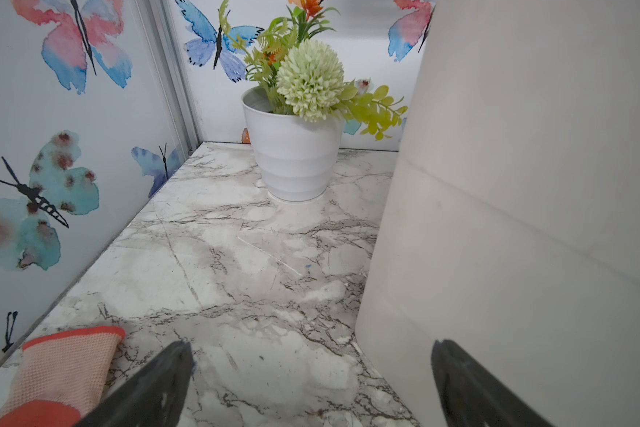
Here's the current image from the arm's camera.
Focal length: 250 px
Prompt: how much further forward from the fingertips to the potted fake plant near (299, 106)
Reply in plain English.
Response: Along the gripper's pointing direction, the potted fake plant near (299, 106) lies ahead of the fingertips by 176 mm.

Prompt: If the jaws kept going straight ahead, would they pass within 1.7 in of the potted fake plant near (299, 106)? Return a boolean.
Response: false

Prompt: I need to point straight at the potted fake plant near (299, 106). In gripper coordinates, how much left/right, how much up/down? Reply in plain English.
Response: To center the potted fake plant near (299, 106) on the tool axis, the gripper moves 6 mm left and 68 mm up.

